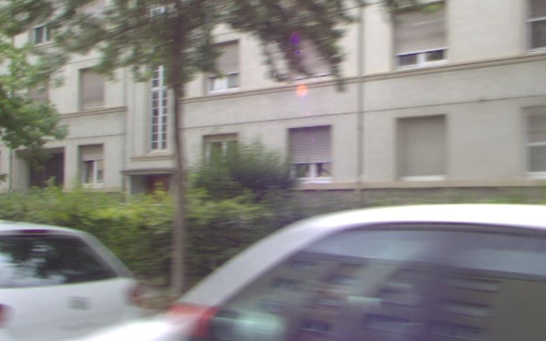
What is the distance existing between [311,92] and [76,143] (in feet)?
37.5

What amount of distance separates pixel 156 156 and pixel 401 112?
974 centimetres

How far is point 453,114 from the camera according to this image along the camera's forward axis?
15166mm

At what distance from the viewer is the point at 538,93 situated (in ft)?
45.6

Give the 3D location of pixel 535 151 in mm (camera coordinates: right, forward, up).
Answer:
(6523, 14041, 457)

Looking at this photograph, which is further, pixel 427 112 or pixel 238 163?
pixel 427 112

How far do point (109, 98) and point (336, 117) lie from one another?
33.9 ft

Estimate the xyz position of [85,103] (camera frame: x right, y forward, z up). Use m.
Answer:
(-7.62, 24.65, 2.62)

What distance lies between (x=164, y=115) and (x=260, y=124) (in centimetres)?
501

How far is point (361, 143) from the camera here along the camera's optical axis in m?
16.6

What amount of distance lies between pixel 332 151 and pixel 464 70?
4.50 metres

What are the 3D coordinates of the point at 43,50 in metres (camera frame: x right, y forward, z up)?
(-3.57, 9.55, 1.81)

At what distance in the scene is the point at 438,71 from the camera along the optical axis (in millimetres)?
15393

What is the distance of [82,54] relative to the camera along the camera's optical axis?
33.6 ft

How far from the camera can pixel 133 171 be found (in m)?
22.0

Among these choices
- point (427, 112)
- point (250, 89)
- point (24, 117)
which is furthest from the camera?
point (250, 89)

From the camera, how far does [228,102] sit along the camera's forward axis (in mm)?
19809

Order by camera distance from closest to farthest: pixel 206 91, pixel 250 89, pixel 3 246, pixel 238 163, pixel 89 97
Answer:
1. pixel 3 246
2. pixel 238 163
3. pixel 250 89
4. pixel 206 91
5. pixel 89 97

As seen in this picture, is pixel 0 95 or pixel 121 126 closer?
pixel 0 95

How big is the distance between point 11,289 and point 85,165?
2160 cm

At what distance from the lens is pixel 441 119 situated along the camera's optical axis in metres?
15.5

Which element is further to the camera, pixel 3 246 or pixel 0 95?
pixel 0 95

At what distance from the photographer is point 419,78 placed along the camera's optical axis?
51.7ft
